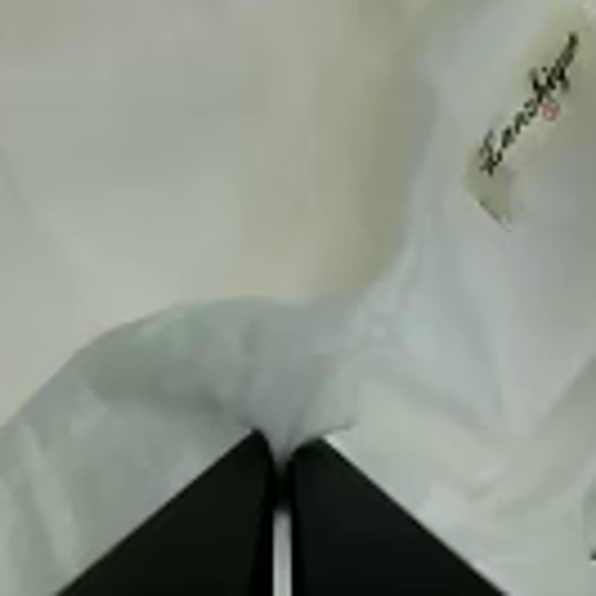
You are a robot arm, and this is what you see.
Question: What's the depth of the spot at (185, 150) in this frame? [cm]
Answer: 26.4

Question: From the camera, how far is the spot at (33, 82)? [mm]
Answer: 251

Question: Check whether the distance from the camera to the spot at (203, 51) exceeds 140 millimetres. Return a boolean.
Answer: True

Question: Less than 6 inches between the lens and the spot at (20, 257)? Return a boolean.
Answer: False

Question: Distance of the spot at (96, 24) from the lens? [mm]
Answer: 253

